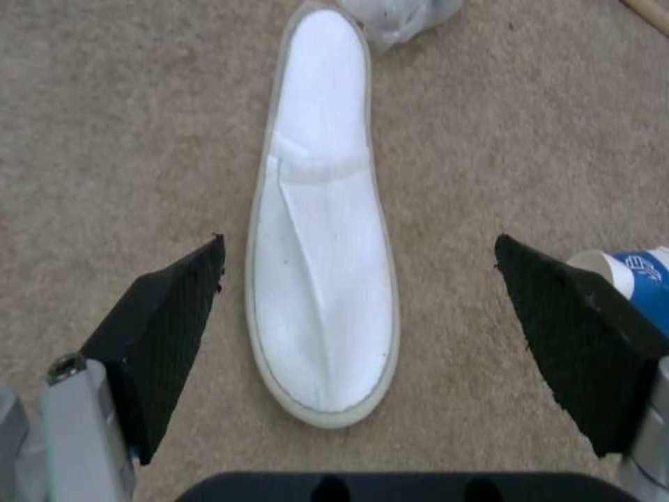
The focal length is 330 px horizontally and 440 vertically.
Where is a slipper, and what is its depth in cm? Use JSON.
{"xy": [320, 231], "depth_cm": 24.1}
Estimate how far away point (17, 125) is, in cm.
25.2
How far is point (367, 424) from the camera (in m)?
0.235
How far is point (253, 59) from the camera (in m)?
0.312
